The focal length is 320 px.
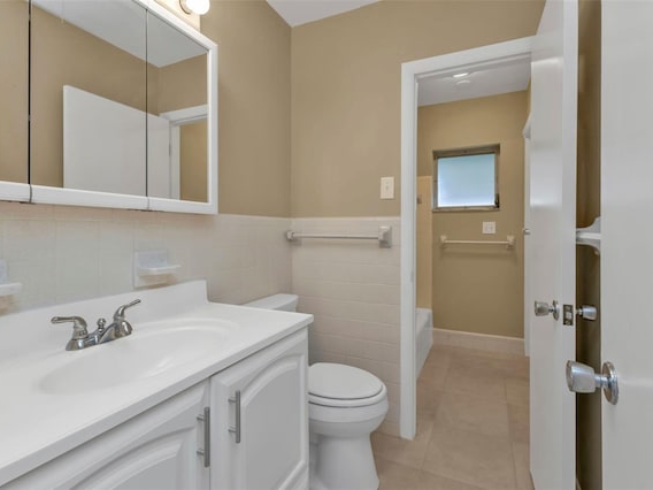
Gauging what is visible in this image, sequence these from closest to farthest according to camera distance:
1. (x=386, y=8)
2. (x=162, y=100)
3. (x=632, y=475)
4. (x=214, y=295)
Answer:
(x=632, y=475), (x=162, y=100), (x=214, y=295), (x=386, y=8)

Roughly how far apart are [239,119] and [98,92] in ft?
2.29

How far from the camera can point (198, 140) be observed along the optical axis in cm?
144

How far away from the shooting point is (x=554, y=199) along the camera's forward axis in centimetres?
104

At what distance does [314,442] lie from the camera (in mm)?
1653

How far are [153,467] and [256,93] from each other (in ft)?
5.70

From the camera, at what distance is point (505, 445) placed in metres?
1.71

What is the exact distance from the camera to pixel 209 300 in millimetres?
1528

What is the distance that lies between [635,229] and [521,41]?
5.09ft

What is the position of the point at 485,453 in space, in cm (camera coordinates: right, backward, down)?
(84, -165, 109)

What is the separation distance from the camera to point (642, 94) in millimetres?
412

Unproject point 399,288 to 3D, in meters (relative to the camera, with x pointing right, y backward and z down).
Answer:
(0.42, -1.81, 0.24)

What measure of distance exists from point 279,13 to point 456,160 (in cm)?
219

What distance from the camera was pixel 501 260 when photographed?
119 inches

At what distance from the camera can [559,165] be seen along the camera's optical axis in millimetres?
980

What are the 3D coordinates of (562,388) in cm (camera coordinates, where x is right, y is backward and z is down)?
(73, -97, 44)

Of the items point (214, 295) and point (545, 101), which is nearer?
point (545, 101)

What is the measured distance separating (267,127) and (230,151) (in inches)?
14.3

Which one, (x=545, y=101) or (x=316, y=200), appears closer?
(x=545, y=101)

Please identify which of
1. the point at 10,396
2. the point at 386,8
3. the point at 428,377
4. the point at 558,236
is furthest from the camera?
the point at 428,377

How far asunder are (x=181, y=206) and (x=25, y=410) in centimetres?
84

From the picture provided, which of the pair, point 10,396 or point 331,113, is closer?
point 10,396

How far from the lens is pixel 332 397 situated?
4.57 ft
